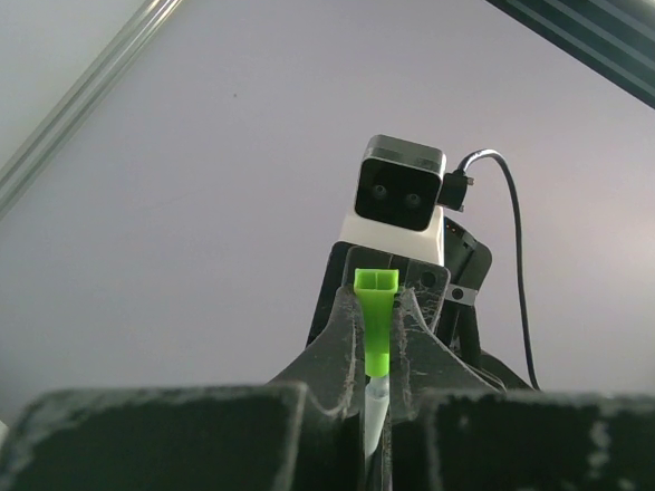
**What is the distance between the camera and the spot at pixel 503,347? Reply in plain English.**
Around 26.6 in.

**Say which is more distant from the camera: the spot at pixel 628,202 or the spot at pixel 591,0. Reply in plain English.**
Probably the spot at pixel 591,0.

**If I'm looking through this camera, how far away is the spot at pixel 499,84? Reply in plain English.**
Depth: 28.8 in.

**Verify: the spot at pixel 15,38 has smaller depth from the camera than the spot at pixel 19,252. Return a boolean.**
True

